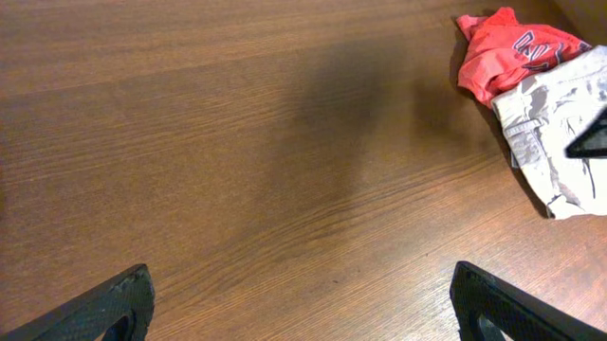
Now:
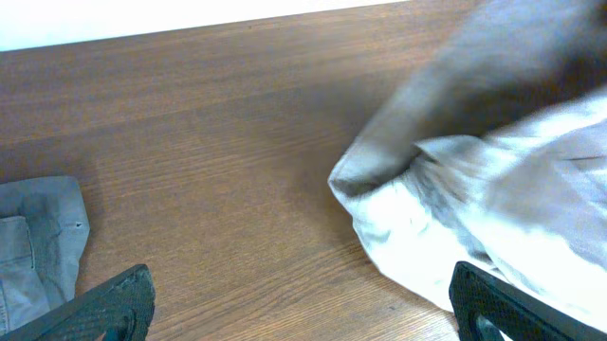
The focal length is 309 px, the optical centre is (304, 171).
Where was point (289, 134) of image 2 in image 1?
[228, 109]
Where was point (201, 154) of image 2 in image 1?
[128, 132]
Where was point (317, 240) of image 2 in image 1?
[259, 219]
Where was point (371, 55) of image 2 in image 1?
[314, 27]
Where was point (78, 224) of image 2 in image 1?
out of view
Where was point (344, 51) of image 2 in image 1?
[286, 22]
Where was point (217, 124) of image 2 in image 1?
[146, 98]
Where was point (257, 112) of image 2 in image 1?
[192, 85]
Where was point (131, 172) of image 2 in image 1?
[41, 153]
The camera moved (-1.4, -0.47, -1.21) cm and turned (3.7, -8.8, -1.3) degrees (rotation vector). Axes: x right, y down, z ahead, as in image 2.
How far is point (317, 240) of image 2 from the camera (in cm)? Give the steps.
Match in image 1: (259, 219)
Lens distortion: small
Without the rotation = (259, 219) rotated by (-3.7, 8.8, 1.3) degrees = (305, 239)
Shift in x = 305 - 317 = -12 px
Pixels from centre = 305 - 304 = 1 px
Depth = (focal length * move right - pixels from centre * move ahead) / shift = (309 * (-1.4) - 1 * (-1.21)) / (-12) = (-432.6 - (-1.21)) / (-12) = -431.39 / (-12) = 35.9 cm
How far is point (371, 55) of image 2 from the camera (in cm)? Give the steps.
Match in image 1: (314, 27)
Lens distortion: small
Without the rotation = (314, 27) rotated by (-3.7, 8.8, 1.3) degrees = (364, 49)
Shift in x = 364 - 371 = -7 px, too small to triangulate
Depth by eye: about 50.6 cm
